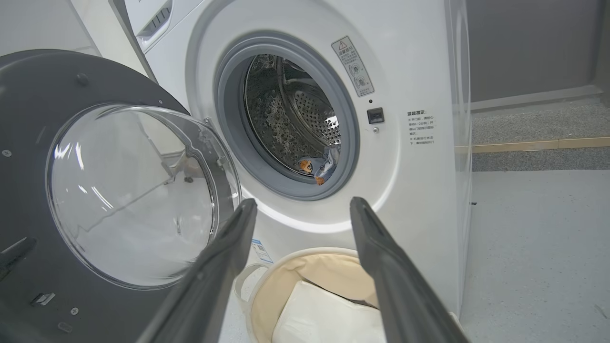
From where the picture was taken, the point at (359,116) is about 36 cm away.
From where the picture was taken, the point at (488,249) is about 61 cm away.
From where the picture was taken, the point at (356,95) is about 35 cm away.
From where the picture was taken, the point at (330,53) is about 33 cm away.
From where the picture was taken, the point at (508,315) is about 46 cm away.
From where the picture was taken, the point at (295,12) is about 33 cm away.
